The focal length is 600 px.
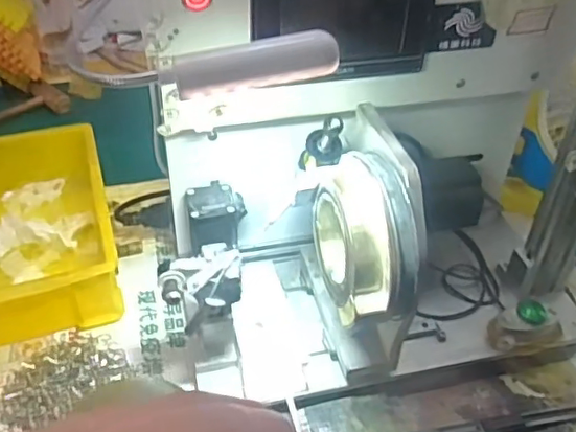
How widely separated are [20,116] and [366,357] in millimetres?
591

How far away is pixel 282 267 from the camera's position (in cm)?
57.0

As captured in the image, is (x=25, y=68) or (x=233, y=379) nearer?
(x=233, y=379)

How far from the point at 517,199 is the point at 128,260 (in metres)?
0.437

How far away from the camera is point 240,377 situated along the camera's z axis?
48.7 centimetres

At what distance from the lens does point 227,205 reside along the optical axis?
51.6cm

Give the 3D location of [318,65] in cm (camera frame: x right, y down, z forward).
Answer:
(1.5, -7.6, 29.7)

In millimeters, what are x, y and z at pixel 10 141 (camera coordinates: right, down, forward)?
(-299, -81, 635)

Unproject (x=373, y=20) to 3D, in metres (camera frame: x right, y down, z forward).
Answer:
(0.063, -0.145, 0.434)

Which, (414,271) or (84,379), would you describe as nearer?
(414,271)

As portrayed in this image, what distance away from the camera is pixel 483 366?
0.522 metres

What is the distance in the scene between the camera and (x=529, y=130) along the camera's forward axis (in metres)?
0.622

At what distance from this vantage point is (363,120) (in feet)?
1.491

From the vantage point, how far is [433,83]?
0.491 m

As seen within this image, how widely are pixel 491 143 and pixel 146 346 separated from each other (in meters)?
0.383

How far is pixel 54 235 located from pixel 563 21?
0.494 m

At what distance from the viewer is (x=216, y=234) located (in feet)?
1.713

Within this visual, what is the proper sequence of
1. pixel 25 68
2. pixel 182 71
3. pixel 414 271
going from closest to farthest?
pixel 182 71
pixel 414 271
pixel 25 68

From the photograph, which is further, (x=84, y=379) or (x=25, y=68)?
(x=25, y=68)

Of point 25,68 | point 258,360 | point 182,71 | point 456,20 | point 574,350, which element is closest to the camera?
point 182,71

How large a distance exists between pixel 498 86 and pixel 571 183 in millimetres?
100

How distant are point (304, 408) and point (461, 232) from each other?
0.807 ft

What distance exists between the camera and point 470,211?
21.71 inches
